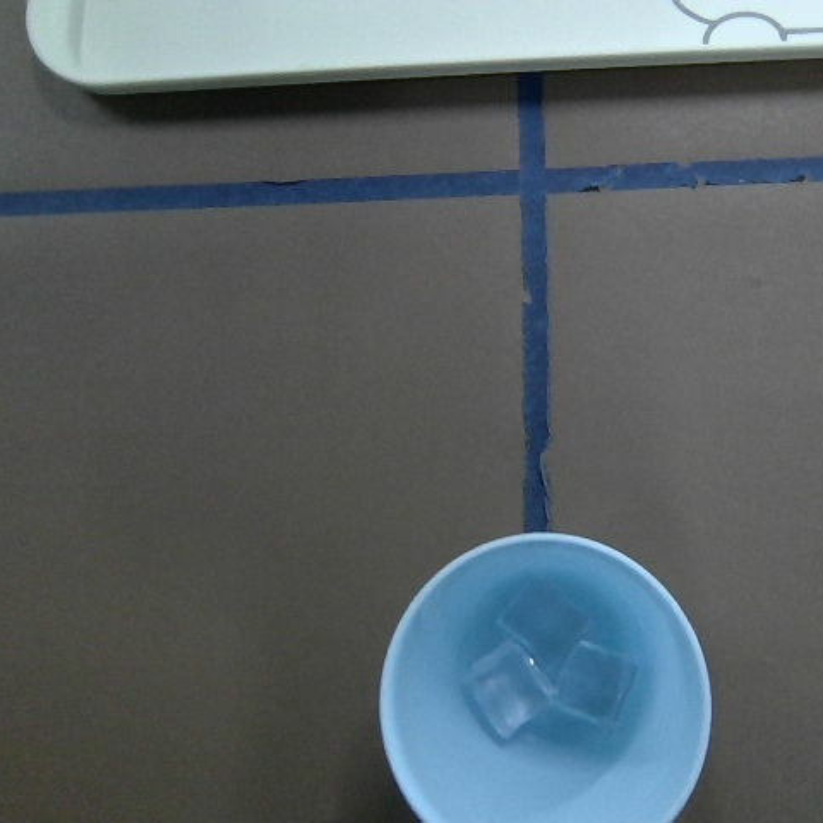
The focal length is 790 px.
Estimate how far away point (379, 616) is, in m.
0.272
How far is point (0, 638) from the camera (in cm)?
27.8
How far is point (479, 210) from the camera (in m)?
0.295
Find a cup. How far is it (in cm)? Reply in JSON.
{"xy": [419, 660], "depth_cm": 20.5}
